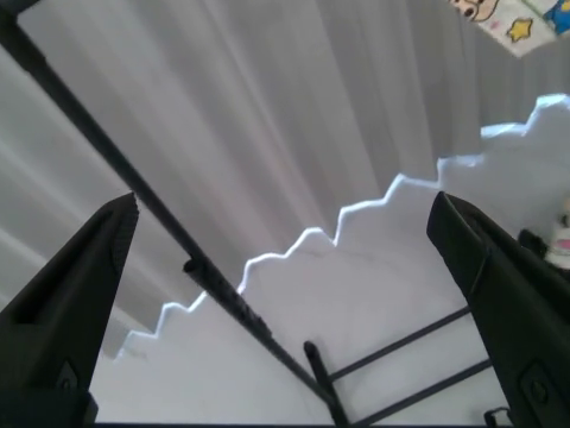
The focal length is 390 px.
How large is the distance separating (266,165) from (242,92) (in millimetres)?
257

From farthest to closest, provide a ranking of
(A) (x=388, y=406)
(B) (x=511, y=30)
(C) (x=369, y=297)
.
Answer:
(C) (x=369, y=297) → (A) (x=388, y=406) → (B) (x=511, y=30)

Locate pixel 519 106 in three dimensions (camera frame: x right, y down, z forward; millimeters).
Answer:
(815, -376, 1412)

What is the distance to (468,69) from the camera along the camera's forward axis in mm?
1210

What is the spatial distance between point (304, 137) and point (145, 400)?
1.020 m

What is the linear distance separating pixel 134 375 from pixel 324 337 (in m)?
0.708

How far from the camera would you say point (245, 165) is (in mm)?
1178

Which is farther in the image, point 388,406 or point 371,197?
point 371,197

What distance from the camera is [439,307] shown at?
113.6 cm

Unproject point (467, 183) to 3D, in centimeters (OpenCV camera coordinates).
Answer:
(61.7, -10.3, 136.7)

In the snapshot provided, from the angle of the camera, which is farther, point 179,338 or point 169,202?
point 179,338

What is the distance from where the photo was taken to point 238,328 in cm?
131.8

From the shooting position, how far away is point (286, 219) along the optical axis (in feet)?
4.529

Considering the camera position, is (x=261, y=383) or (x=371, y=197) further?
(x=371, y=197)

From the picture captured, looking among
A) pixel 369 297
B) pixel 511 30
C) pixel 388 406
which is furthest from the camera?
pixel 369 297

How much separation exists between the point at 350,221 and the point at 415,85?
19.88 inches

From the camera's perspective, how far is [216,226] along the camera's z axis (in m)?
1.289

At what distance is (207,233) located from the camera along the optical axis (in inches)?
50.64

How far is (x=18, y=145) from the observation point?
890 mm

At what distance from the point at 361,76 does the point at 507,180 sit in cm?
61.6

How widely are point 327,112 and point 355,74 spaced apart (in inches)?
5.11

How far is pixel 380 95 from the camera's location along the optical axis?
1.185 meters

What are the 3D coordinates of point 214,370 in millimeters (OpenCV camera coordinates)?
(-234, 516, 1253)
